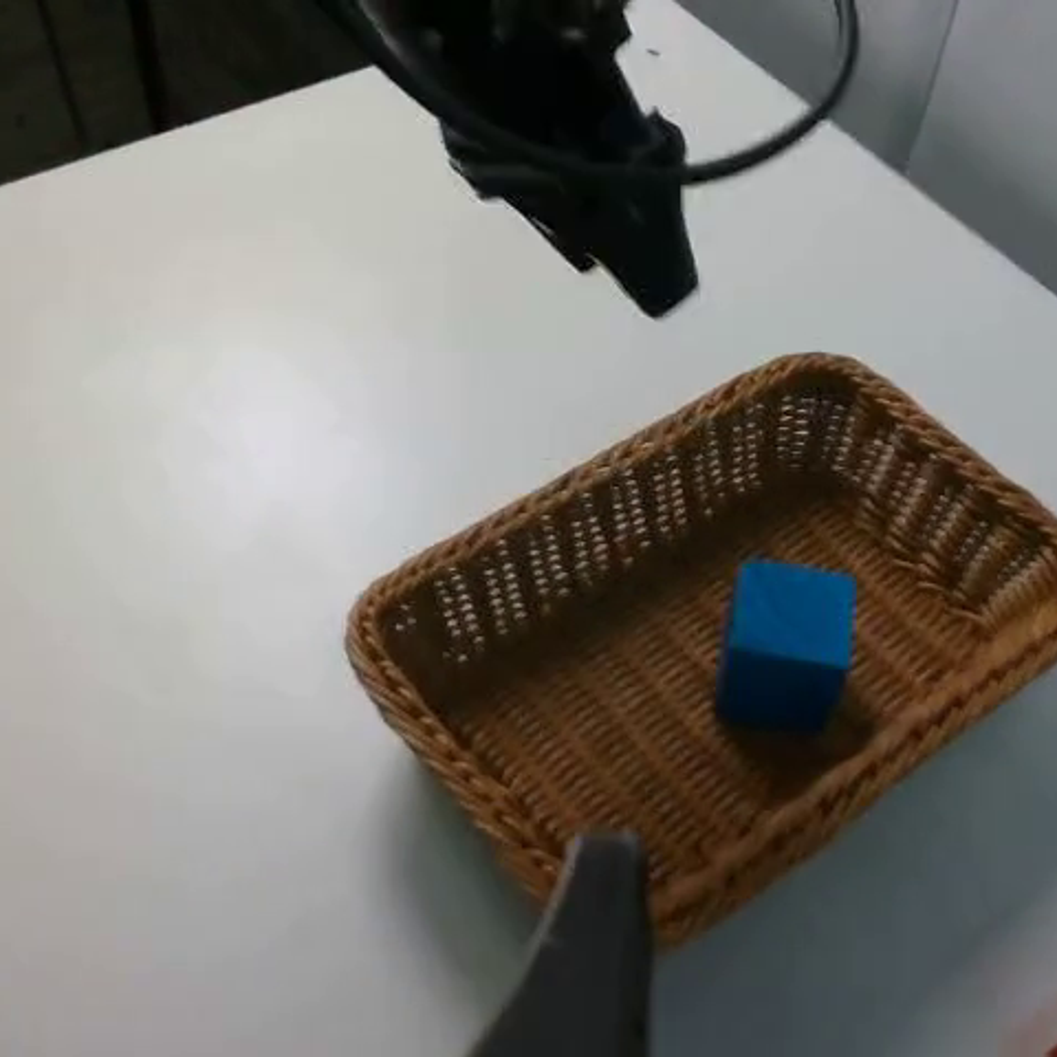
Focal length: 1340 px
> If you had to point to where the blue cube at 787,648 isn't, would you point right or left of centre?
A: left
B: right
A: left
> Set down on a tray, which would leave less free space on it, the blue cube at 787,648 or the basket at 538,655?
A: the blue cube
B: the basket
B: the basket
> Is it a mistake to try to cover the basket at 538,655 with a cloth cut exactly to the outline of the blue cube at 787,648?
A: yes
B: no
A: yes
